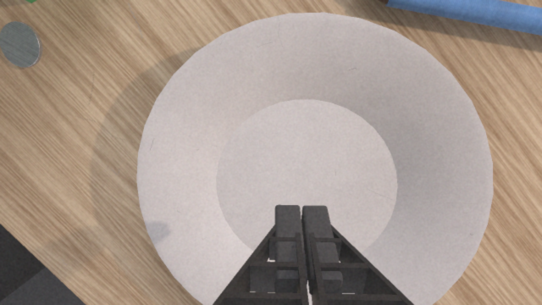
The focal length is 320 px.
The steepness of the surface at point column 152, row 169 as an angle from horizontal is 21°.
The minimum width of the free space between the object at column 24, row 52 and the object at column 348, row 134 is 2.6 in.
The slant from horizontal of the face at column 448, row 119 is 20°.
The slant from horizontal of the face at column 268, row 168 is 0°.
